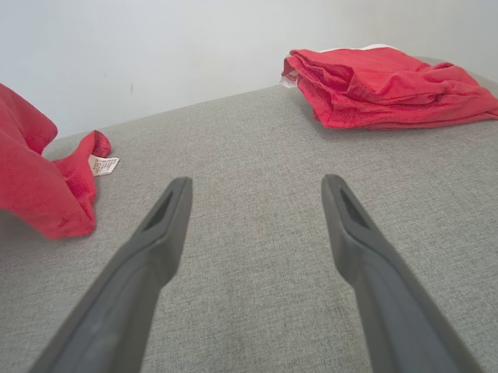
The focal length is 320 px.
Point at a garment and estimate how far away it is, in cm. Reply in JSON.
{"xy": [372, 88], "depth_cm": 25.7}
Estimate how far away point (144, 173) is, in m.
0.296
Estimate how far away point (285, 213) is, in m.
0.230
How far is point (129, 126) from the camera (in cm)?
41.1
